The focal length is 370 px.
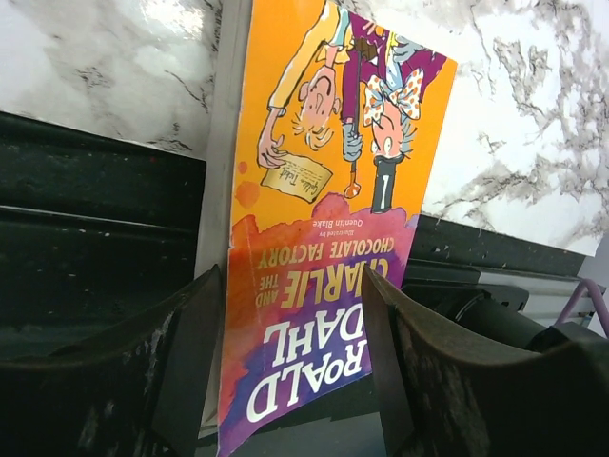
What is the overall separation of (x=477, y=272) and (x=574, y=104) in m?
0.159

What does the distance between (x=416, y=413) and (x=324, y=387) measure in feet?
0.502

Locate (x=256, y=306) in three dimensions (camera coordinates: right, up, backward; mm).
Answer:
(-23, -34, -169)

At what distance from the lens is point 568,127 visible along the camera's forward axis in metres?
0.312

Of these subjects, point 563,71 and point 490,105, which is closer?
point 490,105

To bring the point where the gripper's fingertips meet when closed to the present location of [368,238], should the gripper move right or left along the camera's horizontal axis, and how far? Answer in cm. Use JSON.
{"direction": "right", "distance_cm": 3.9}

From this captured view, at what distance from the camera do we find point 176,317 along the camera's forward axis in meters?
0.097

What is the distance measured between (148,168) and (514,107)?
9.71 inches

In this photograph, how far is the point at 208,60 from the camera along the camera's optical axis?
0.147 metres

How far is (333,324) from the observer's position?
0.675ft

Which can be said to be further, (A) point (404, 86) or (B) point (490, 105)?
(B) point (490, 105)

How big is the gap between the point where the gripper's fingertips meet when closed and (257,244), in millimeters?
23

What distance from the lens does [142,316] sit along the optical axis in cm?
9.9

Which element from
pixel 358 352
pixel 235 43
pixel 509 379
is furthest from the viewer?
pixel 358 352

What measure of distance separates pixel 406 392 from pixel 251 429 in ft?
0.435

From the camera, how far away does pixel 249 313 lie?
167 mm

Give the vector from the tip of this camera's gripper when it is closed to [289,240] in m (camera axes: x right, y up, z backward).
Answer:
(-0.002, 0.015, -0.020)

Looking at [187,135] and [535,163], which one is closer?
[187,135]

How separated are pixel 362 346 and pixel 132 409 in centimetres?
17.4

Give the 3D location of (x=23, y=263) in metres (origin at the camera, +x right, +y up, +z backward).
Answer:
(-0.106, -0.012, -0.138)

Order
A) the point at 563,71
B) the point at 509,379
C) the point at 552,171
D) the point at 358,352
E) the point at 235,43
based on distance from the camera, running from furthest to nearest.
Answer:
1. the point at 552,171
2. the point at 563,71
3. the point at 358,352
4. the point at 235,43
5. the point at 509,379

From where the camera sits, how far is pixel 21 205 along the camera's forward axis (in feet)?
0.442

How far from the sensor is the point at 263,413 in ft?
0.622

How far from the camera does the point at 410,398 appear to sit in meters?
0.080

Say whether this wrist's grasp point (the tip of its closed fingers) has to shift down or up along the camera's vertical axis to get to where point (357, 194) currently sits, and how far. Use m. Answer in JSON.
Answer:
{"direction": "up", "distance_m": 0.037}

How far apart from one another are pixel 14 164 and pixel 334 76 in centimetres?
12.5

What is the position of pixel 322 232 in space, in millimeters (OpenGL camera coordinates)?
(7, -1, -180)
